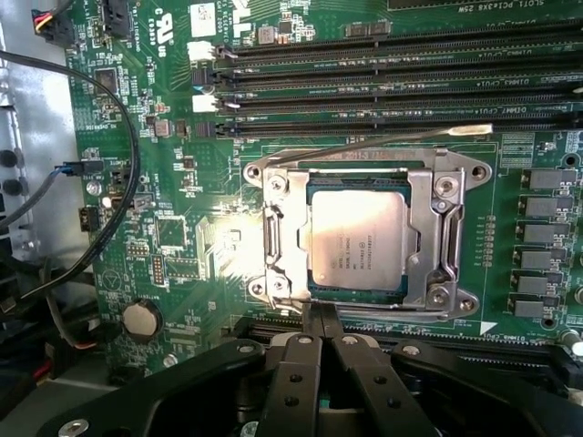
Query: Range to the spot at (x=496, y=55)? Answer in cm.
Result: 13.1 cm from the camera.
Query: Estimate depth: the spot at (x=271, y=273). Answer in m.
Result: About 0.167 m from the camera.
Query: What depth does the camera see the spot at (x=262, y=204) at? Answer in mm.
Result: About 165 mm.
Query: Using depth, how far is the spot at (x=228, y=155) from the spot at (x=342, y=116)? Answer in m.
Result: About 0.055 m.
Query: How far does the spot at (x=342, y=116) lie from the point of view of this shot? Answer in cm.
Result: 14.8 cm.
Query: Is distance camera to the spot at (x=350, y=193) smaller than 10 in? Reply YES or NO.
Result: YES
